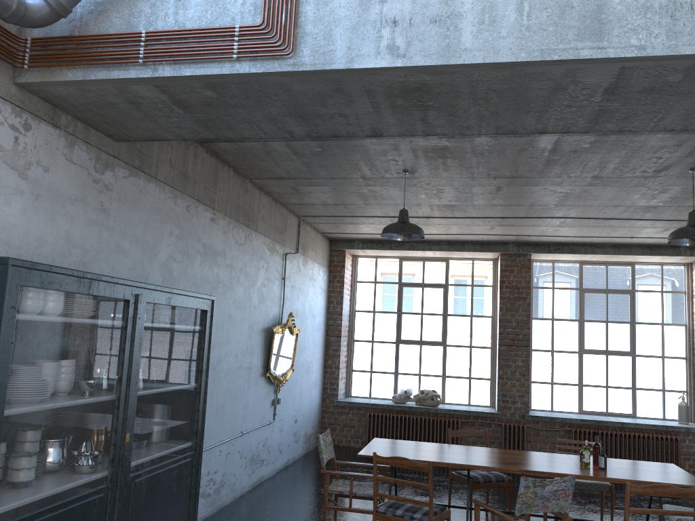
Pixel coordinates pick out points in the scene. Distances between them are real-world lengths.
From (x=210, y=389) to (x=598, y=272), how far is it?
26.4 feet

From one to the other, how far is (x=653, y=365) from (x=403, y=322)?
15.3 feet

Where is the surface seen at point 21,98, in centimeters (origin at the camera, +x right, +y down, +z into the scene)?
(-201, -100, 372)

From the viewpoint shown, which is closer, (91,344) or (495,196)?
(91,344)

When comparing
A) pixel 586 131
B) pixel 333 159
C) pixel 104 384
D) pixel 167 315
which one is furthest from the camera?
pixel 333 159

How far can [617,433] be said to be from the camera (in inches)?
399

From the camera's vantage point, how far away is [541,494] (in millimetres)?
4724

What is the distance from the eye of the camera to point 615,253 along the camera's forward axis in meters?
10.6

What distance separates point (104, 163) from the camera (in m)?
4.56

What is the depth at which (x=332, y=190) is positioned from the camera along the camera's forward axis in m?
7.83

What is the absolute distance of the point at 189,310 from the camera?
4764mm

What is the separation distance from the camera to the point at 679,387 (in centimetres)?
1091

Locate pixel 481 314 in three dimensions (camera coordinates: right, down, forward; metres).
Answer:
(2.63, 1.06, 11.79)

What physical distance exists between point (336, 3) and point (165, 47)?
3.30 ft

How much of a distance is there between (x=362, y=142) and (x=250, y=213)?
7.31 feet

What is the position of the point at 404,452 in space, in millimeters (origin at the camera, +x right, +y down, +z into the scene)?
(565, 1919, 6003)

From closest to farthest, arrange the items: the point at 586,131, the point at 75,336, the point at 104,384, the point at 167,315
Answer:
the point at 75,336 < the point at 104,384 < the point at 586,131 < the point at 167,315

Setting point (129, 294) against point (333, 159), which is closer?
point (129, 294)

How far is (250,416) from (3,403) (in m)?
5.03

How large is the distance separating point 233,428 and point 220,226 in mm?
2429

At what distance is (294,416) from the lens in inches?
379

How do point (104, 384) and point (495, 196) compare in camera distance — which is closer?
point (104, 384)

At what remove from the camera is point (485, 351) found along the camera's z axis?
11675mm
